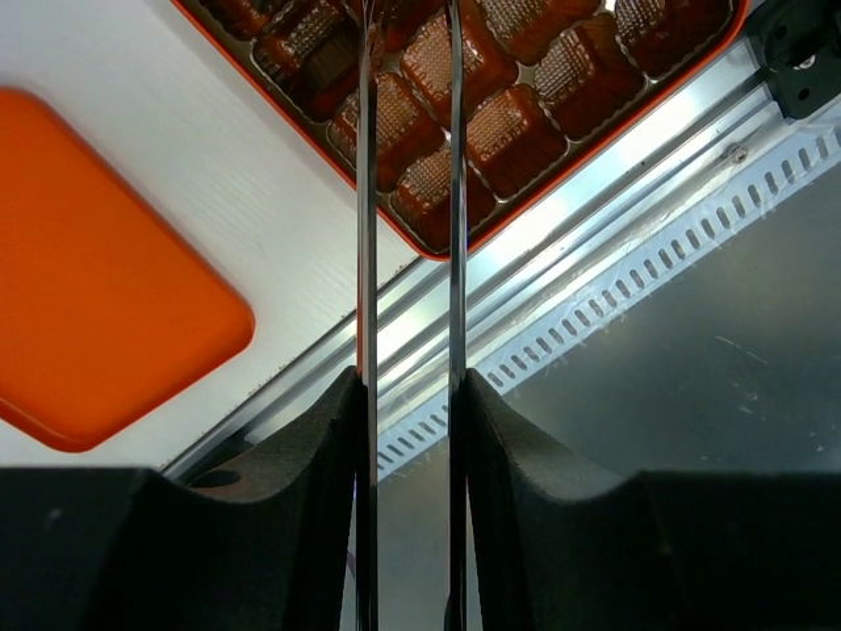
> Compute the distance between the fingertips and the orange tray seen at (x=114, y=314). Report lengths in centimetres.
25.7 centimeters
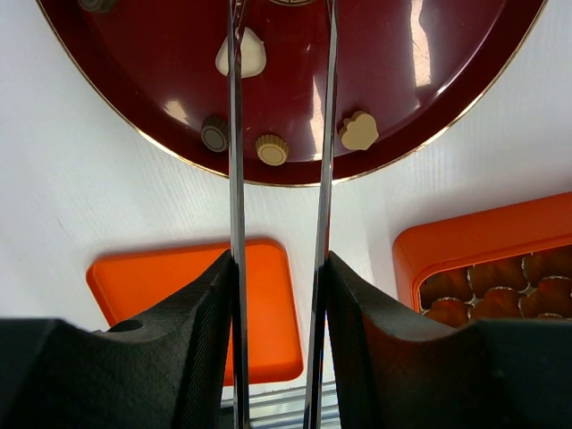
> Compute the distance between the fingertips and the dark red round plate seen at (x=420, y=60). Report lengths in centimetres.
17.9 centimeters
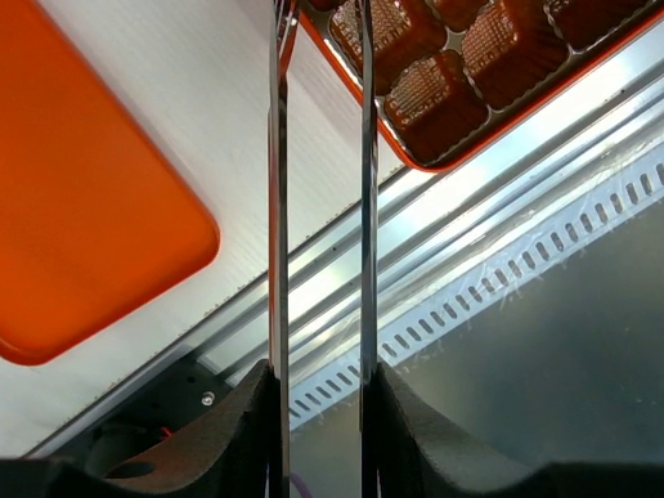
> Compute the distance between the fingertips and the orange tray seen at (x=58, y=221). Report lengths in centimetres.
24.0 centimeters
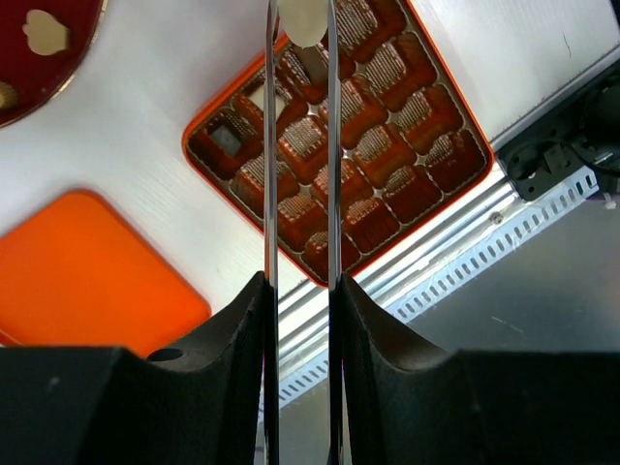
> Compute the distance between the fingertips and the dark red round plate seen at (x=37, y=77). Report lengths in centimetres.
27.0 centimeters
